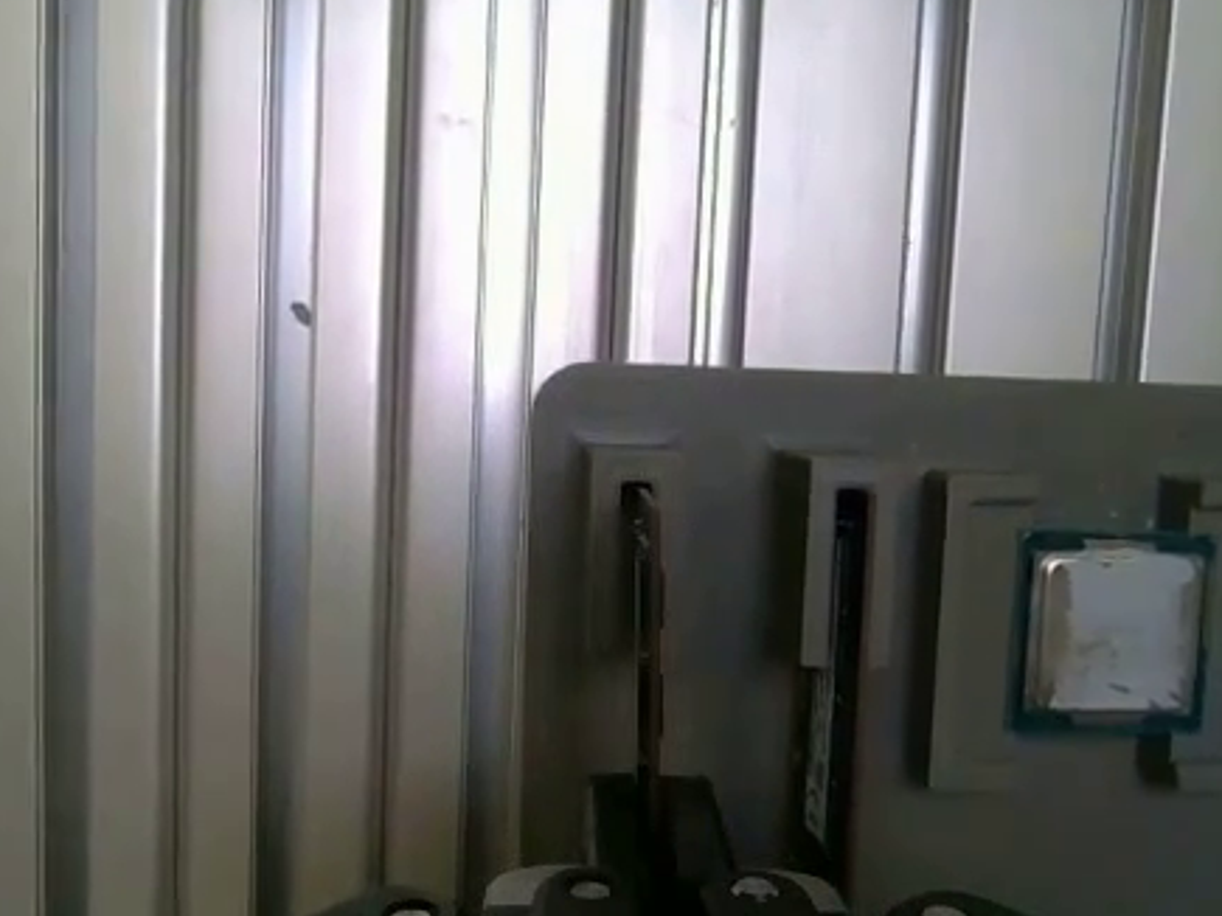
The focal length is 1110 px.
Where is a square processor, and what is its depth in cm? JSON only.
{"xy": [1111, 613], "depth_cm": 19.6}
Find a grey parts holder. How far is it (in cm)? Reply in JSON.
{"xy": [1212, 852], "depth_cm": 21.4}
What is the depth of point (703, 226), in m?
0.205
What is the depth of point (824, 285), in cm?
20.7
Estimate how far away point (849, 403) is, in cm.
20.1
